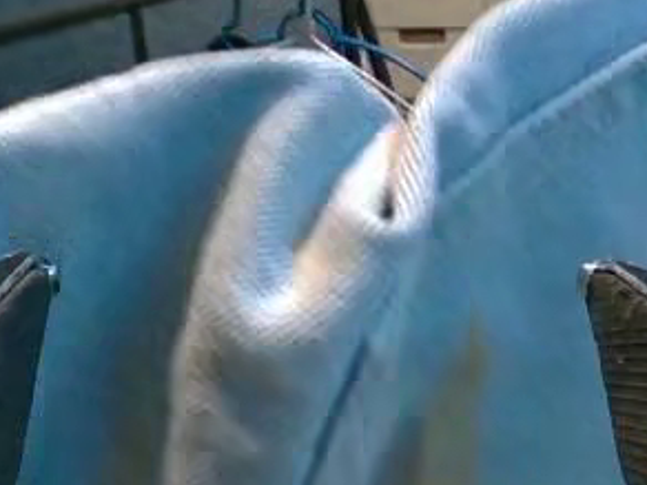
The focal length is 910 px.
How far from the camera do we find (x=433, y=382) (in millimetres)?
128

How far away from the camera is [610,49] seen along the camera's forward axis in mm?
147

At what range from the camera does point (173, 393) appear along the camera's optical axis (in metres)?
0.115

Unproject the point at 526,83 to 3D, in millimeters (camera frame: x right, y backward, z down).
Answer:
(30, -136, -24)

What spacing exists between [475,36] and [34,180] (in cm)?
6.7

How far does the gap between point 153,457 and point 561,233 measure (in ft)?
0.212

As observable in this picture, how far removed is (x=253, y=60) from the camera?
11.8 cm

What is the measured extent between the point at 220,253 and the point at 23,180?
28 mm

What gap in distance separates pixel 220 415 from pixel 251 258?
0.064 feet

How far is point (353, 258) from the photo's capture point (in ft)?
0.364

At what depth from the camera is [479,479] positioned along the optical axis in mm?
132

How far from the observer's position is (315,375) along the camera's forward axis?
0.108 metres

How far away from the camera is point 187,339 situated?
11.5cm

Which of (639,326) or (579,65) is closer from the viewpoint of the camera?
(639,326)

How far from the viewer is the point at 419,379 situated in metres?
0.126

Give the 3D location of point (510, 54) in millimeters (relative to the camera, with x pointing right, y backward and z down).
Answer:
(28, -134, -28)

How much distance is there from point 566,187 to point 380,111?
0.032 metres

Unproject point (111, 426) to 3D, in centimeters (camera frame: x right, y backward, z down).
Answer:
(-2.7, -11.5, 2.3)
